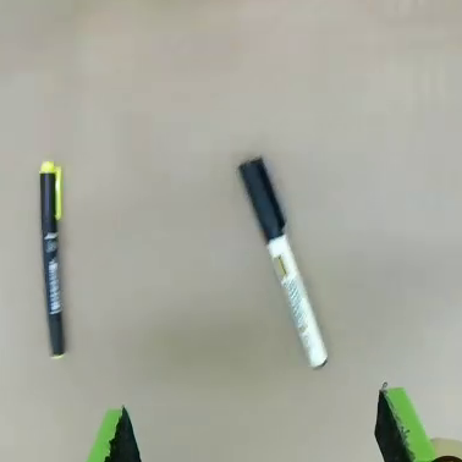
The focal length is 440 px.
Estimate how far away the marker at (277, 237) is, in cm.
28.2
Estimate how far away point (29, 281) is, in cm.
29.3
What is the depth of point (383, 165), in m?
0.262
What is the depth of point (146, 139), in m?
0.270
